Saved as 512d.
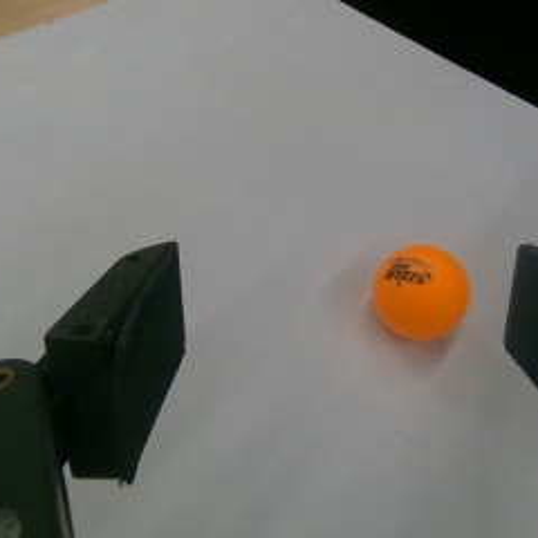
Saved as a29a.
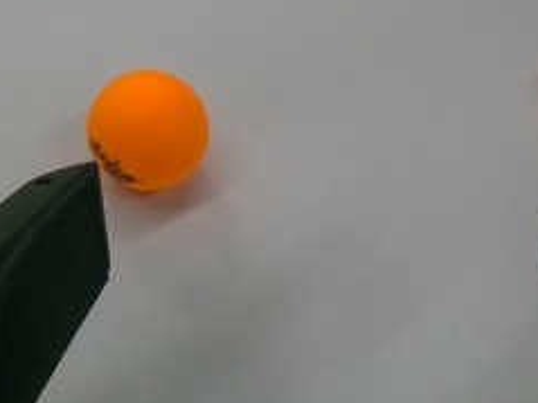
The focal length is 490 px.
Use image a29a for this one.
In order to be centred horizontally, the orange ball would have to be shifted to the right.
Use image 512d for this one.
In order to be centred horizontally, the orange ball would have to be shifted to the left.
